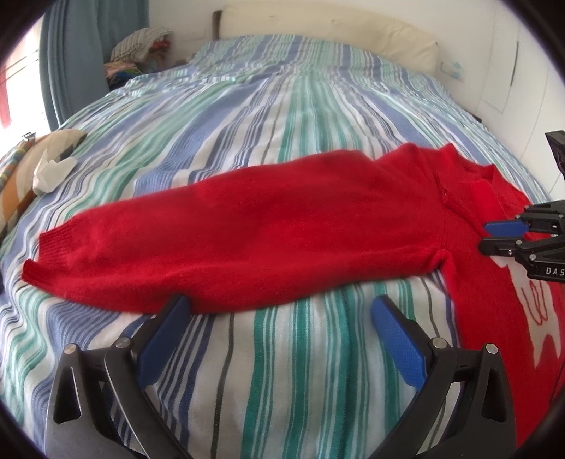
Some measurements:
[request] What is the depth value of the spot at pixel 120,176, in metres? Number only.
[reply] 0.176
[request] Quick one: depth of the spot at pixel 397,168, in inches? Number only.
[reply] 7.3
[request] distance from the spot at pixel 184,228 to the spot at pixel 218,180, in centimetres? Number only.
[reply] 4.3
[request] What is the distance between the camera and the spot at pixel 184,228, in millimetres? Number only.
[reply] 130
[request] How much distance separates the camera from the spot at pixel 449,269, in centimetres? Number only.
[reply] 11.8
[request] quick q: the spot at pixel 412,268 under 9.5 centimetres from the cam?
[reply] no
